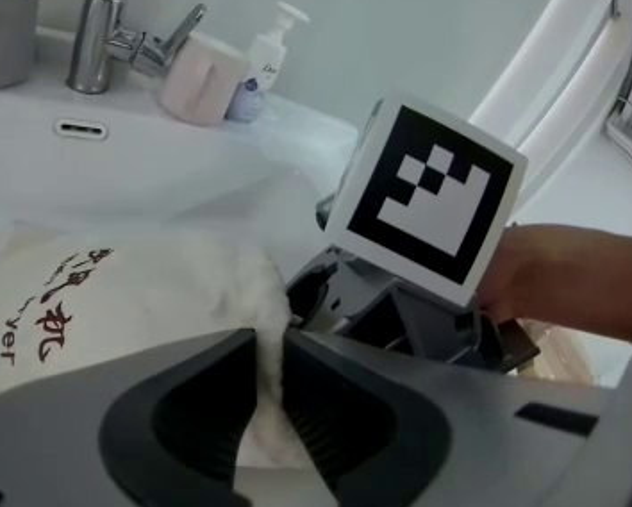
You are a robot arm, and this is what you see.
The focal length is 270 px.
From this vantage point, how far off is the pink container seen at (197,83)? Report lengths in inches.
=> 8.8 inches, roughly.
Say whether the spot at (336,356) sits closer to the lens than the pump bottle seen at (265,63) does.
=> yes
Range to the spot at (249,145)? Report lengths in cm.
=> About 32.6 centimetres from the camera.
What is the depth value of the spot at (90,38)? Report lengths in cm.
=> Looks like 14.8 centimetres.
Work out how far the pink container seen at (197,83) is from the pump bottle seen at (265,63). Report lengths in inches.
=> That's roughly 4.0 inches.
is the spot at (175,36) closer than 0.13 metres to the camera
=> no
